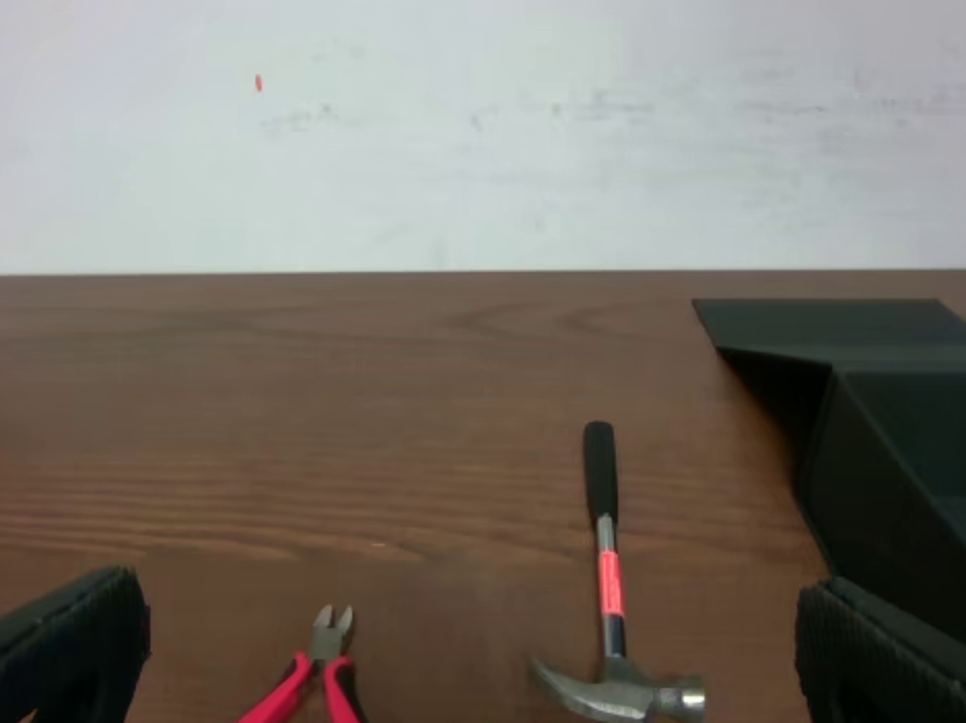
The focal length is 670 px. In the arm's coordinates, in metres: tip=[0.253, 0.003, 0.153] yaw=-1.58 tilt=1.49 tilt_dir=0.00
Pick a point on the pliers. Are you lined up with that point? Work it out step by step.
Pliers: pixel (326, 660)
Spot straight below the gripper: below the image
Offset right in the image ≈ -0.062 m
Offset up in the image ≈ 0.104 m
Image right, in the arm's axes = (cos(yaw), sin(yaw)) = (cos(-1.58), sin(-1.58)) = (-0.009, -1.000)
Image up, in the arm's axes = (-sin(yaw), cos(yaw)) = (1.000, -0.009)
Move = offset right · image right + offset up · image up = -0.062 · (-0.009, -1.000) + 0.104 · (1.000, -0.009) = (0.105, 0.061) m
Target = tip + move = (0.253, 0.003) + (0.105, 0.061) = (0.358, 0.064) m
Length of the move = √(0.105² + 0.061²) = 0.121 m
Lined up (within 0.02 m)? 0.121 ≥ 0.02, so no
